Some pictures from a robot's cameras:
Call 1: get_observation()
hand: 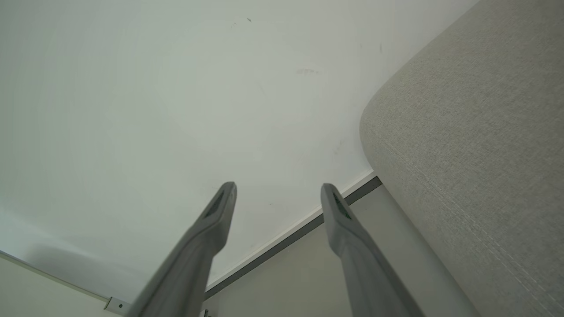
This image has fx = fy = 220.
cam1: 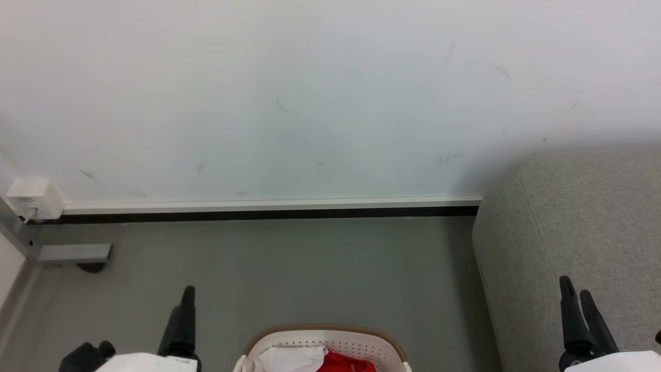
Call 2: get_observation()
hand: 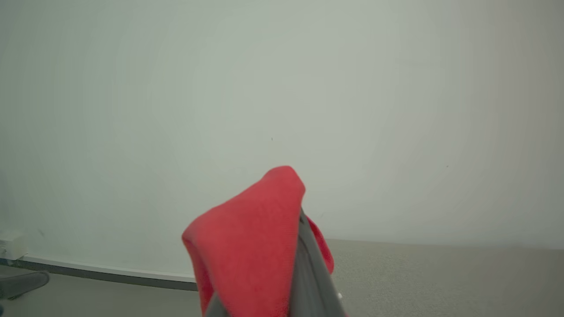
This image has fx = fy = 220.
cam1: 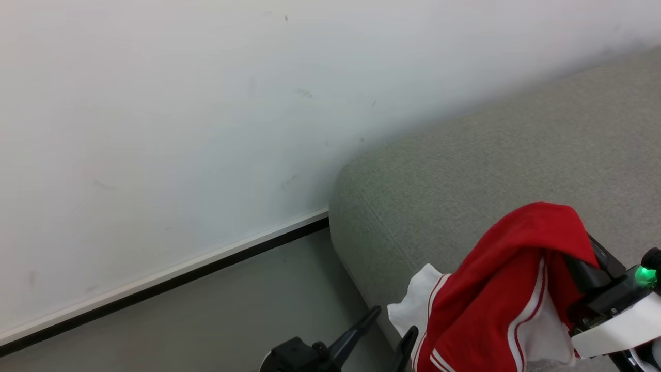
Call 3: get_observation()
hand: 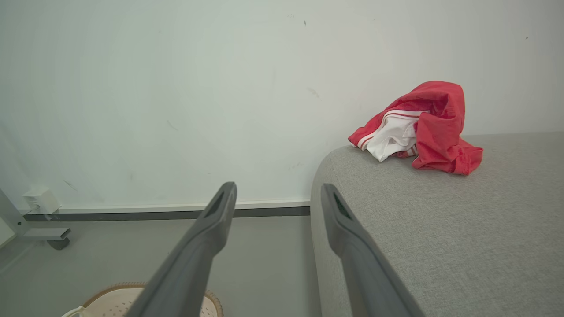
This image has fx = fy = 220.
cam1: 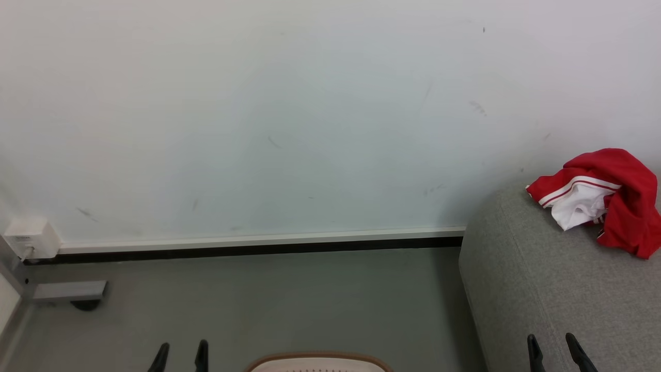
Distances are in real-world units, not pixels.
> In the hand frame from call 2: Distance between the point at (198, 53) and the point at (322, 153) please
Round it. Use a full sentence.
In the real scene, the point at (198, 53) and the point at (322, 153) are separated by 19 inches, point to point.
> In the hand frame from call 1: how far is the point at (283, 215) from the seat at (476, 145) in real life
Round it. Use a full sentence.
A straight line from the seat at (476, 145) to the point at (283, 215) would be 24 inches long.
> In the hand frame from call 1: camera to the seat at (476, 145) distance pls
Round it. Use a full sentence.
The seat at (476, 145) appears at a camera distance of 8 inches.
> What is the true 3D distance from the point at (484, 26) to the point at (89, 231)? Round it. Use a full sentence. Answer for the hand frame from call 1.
Taking depth into account, the point at (484, 26) and the point at (89, 231) are 46 inches apart.
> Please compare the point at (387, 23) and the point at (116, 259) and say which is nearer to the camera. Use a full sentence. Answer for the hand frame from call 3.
Comparing the point at (387, 23) with the point at (116, 259), the nearer to the camera is the point at (387, 23).
